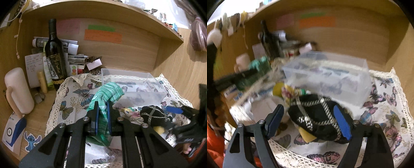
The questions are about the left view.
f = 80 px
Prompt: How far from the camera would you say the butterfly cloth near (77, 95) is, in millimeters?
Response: 282

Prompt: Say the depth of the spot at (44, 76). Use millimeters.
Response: 261

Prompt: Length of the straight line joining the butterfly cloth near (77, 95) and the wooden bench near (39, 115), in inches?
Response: 6.6

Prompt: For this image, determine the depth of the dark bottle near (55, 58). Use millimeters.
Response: 216

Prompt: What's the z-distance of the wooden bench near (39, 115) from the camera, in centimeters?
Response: 18.3

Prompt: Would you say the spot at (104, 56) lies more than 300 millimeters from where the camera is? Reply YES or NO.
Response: YES.

